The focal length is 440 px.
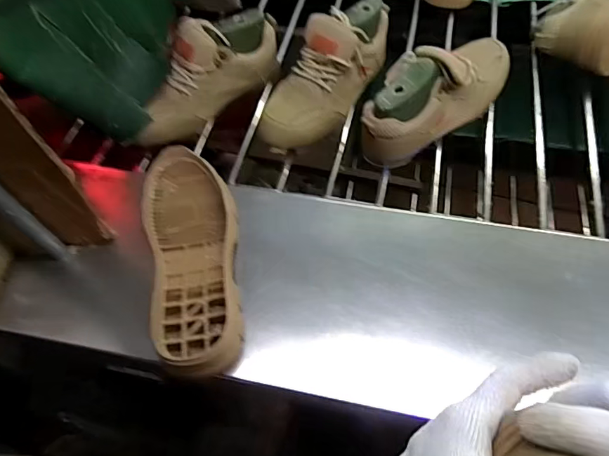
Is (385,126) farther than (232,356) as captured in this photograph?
Yes

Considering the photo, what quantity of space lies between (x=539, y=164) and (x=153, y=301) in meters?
0.535

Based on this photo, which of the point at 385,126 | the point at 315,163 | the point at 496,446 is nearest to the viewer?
the point at 496,446

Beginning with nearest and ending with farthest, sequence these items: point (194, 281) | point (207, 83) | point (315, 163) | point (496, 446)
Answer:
1. point (496, 446)
2. point (194, 281)
3. point (207, 83)
4. point (315, 163)

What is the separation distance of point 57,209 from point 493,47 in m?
0.624

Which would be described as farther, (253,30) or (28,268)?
(253,30)

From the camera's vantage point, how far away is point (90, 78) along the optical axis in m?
0.579

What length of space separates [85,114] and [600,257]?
64.4 centimetres

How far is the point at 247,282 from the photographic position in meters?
0.512

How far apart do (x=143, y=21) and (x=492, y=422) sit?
0.703 metres

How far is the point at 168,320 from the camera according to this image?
0.477 metres

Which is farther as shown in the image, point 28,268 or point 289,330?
point 28,268

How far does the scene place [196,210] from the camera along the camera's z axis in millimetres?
564

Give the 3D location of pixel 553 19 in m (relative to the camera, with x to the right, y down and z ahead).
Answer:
(0.381, -0.319, 0.673)

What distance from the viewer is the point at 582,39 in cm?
64.1

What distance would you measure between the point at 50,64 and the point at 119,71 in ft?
0.338

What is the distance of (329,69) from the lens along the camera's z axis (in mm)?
622

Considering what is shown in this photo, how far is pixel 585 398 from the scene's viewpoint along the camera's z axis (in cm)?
28.5

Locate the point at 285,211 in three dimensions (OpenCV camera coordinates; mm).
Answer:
(-23, -20, 546)

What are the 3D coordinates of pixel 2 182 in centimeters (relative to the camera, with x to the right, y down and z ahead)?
(-29.7, -4.5, 44.4)

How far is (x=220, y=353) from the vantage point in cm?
44.1

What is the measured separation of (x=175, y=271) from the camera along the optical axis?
50.9cm

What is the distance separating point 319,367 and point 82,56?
1.585 feet
